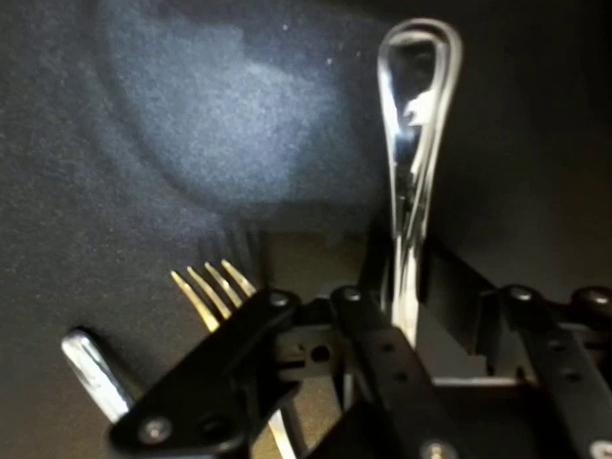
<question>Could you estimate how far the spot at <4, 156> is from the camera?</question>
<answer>The camera is 16.4 centimetres from the spot at <4, 156>.</answer>
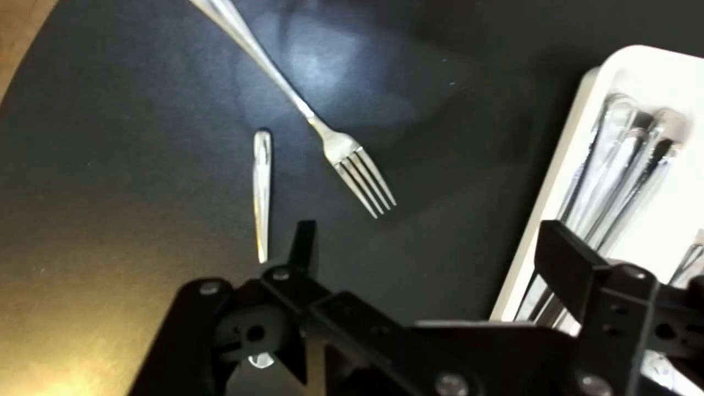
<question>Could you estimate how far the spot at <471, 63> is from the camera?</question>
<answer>The camera is 26.7 centimetres from the spot at <471, 63>.</answer>
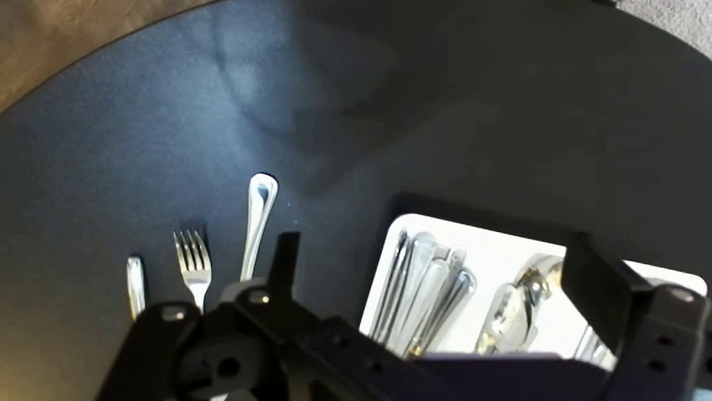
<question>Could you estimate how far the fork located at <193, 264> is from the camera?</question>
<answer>The camera is 40.0 centimetres from the fork located at <193, 264>.</answer>
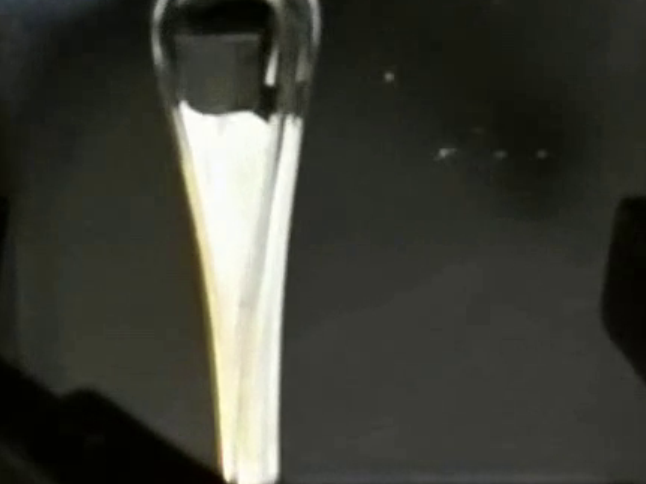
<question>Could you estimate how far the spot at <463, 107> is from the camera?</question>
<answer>The camera is 17.0 centimetres from the spot at <463, 107>.</answer>
